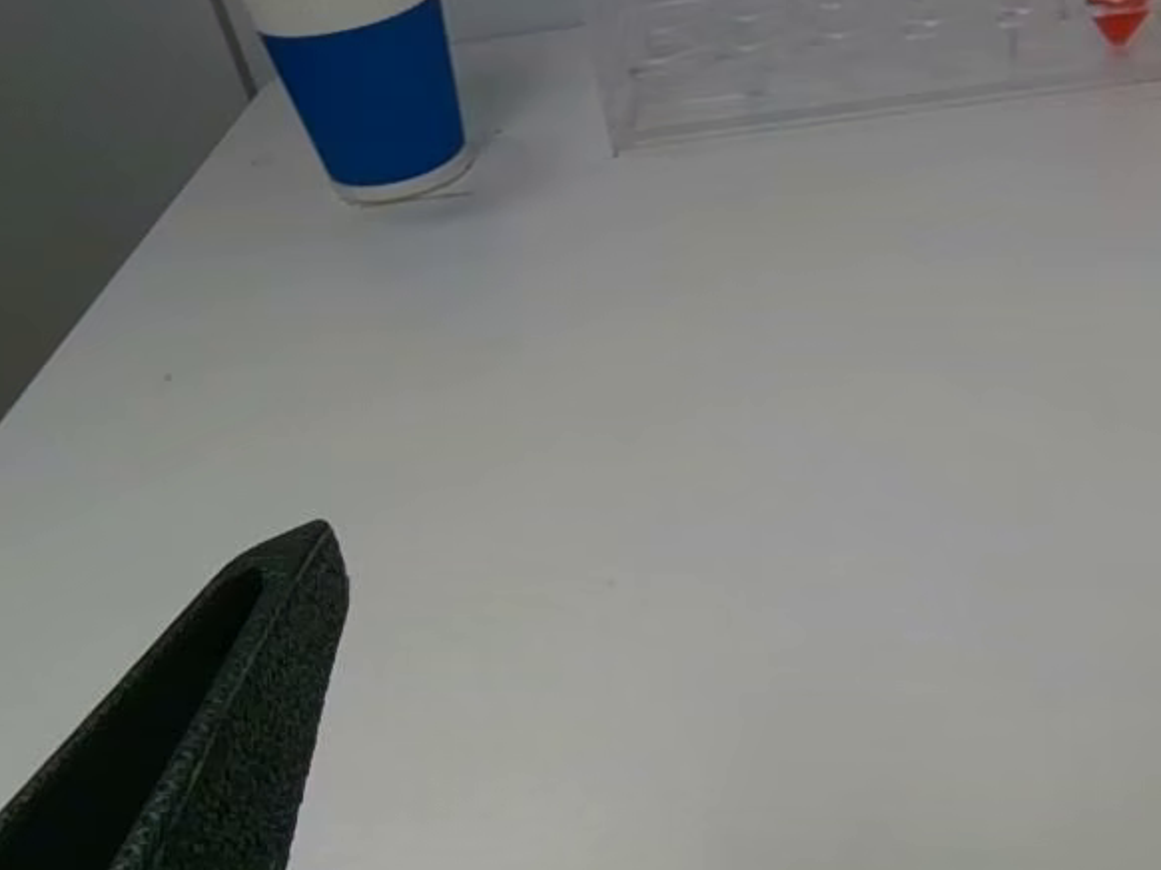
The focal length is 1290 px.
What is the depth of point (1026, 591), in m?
0.311
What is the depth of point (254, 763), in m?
0.098
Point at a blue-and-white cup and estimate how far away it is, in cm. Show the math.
Location: (362, 56)
Edges: (276, 76), (450, 43)
Apparent size = sqrt((450 - 276)^2 + (76 - 43)^2) = 177 px
Real size ≈ 7.0 cm
Distance = focal length * real size / apparent size = 1290 * 7.0 / 177 = 51.0 cm
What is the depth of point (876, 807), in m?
0.271
